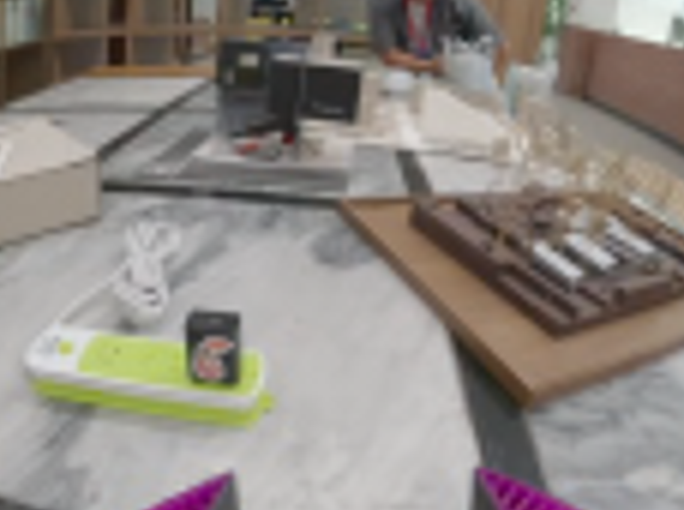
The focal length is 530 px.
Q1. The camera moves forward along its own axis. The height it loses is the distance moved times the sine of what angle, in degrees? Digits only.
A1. 27

